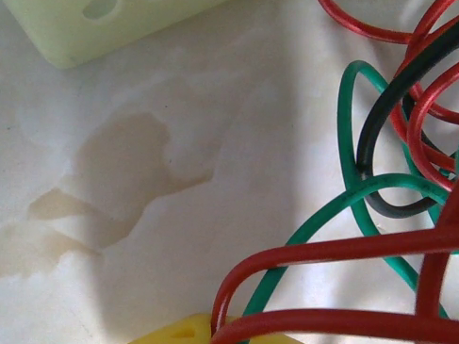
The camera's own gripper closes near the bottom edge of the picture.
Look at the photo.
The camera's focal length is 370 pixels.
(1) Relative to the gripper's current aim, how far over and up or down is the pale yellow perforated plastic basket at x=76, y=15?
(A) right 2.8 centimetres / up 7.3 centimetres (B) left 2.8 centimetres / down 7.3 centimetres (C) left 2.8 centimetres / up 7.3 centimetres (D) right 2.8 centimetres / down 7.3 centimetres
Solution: (C) left 2.8 centimetres / up 7.3 centimetres
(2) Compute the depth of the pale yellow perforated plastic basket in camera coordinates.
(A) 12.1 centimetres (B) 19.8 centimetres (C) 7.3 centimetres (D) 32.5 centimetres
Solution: (C) 7.3 centimetres
